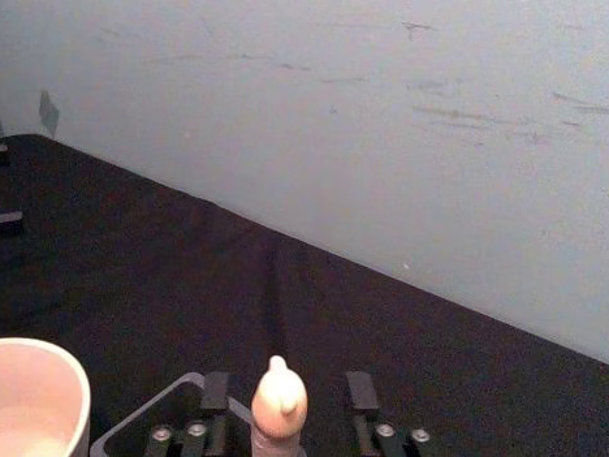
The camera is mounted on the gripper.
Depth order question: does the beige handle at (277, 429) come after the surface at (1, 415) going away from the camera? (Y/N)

N

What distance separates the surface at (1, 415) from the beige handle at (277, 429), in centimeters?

Close to 24.1cm.

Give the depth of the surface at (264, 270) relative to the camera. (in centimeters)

About 48.4cm from the camera.

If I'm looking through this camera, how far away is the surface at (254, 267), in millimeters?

That's 486mm.

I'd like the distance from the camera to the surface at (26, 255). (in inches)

Roughly 19.9in.

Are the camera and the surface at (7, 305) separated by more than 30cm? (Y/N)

Y

